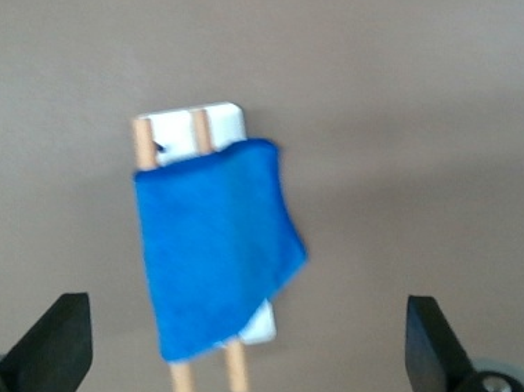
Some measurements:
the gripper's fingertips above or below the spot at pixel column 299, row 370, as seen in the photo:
Above
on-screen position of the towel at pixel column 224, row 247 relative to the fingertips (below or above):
Above
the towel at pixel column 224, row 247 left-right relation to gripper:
Left
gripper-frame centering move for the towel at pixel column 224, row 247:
Left by 1.5 inches, down by 2.4 inches
